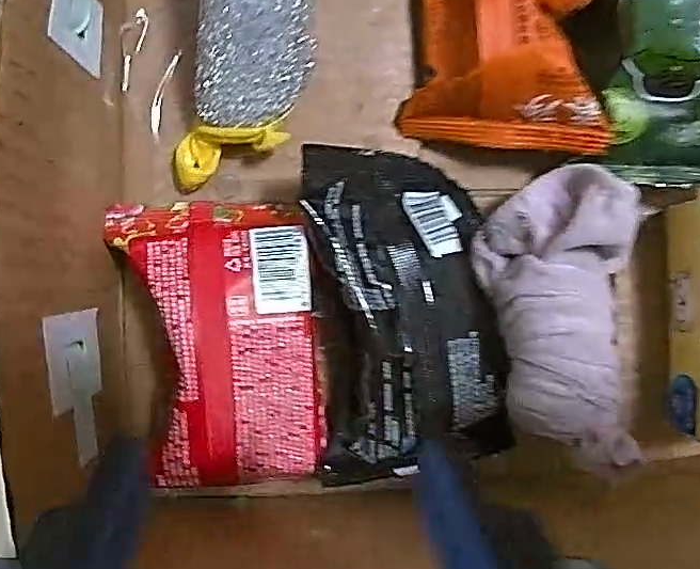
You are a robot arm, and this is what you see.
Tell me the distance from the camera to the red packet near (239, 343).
roughly 21.2 centimetres
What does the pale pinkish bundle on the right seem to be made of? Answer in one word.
Fabric
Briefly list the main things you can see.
Red, black and orange packets, pinkish cloth bundle, silvery item with yellow tie, green item, cardboard box
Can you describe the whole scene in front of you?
I'm looking down into a cardboard box holding several items. A red packet, a black packet and a bundled pale pinkish cloth lie in a row, with a silvery item tied in yellow, an orange packet and something green beyond them. Two dark, blurry gripper fingers show at the bottom edge.
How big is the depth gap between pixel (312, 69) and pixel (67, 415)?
roughly 7.1 centimetres
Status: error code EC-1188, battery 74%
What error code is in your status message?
EC-1188
